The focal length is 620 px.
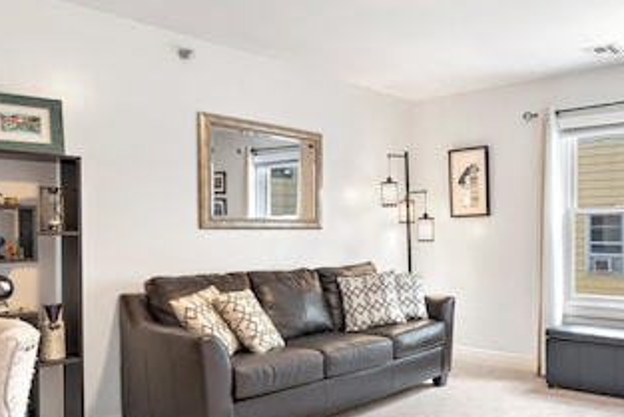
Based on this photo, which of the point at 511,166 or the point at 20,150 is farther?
the point at 511,166

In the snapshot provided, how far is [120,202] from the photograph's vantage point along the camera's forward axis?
4.04 metres

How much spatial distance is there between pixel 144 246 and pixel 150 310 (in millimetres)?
414

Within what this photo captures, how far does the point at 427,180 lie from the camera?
590 cm

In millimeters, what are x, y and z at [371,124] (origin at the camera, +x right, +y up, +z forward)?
(571, 770, 5666)

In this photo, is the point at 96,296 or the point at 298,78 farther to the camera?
the point at 298,78

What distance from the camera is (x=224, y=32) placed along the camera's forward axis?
168 inches

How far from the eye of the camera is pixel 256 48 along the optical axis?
4.62 m

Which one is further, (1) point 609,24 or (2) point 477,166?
(2) point 477,166

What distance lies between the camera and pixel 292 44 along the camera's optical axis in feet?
14.6

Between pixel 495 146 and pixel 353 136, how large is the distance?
4.18 ft

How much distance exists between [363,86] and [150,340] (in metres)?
2.96

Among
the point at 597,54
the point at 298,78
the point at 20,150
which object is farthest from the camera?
the point at 298,78

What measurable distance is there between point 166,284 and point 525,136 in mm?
3140

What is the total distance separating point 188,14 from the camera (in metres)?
3.94

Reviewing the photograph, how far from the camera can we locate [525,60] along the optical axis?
451cm

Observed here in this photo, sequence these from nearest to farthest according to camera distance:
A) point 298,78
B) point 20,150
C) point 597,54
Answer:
point 20,150 → point 597,54 → point 298,78

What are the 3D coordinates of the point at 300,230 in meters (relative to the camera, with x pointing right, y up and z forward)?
(-0.07, -0.18, 5.04)

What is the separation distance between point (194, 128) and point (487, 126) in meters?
2.57

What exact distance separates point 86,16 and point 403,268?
339cm

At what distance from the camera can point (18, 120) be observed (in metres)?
3.60

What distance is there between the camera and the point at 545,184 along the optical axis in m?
4.88

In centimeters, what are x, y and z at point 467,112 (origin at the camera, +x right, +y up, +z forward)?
(146, 90, 559)
